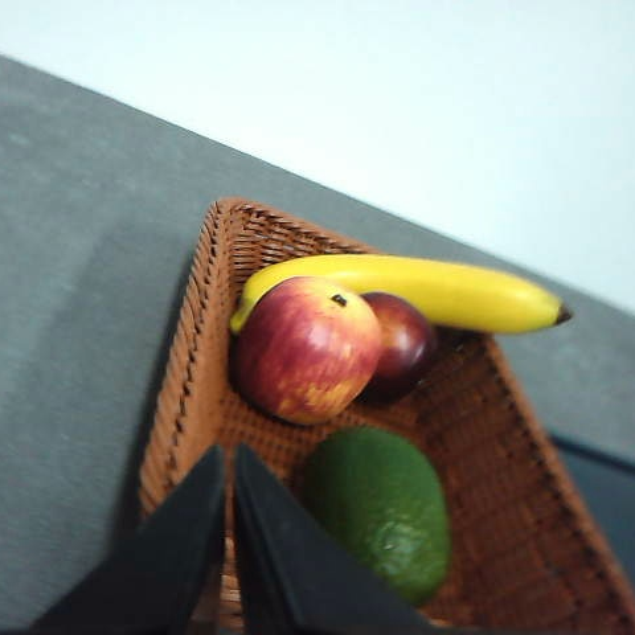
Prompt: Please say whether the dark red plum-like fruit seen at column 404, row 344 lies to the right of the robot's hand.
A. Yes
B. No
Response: A. Yes

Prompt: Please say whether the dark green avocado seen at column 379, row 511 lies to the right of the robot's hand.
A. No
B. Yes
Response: B. Yes

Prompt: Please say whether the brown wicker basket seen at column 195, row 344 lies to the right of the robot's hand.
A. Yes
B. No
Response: B. No

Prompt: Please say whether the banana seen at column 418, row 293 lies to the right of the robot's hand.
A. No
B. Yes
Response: B. Yes

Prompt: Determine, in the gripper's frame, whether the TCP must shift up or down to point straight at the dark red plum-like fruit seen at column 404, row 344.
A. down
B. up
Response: A. down

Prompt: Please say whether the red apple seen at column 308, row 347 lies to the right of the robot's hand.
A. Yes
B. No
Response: A. Yes

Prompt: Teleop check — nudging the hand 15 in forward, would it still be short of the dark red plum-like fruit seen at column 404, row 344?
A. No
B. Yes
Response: A. No

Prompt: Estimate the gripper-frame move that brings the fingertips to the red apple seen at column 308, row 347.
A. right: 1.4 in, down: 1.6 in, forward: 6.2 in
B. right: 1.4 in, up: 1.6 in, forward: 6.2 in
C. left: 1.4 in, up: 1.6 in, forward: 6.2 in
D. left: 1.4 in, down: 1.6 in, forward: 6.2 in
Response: A. right: 1.4 in, down: 1.6 in, forward: 6.2 in

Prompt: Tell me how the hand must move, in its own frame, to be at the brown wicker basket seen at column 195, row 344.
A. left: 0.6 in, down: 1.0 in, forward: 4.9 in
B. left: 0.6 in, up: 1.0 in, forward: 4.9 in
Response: A. left: 0.6 in, down: 1.0 in, forward: 4.9 in

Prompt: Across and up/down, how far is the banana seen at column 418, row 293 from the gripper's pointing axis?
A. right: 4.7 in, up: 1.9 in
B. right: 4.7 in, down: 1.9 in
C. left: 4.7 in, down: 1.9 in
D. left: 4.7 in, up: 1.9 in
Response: B. right: 4.7 in, down: 1.9 in

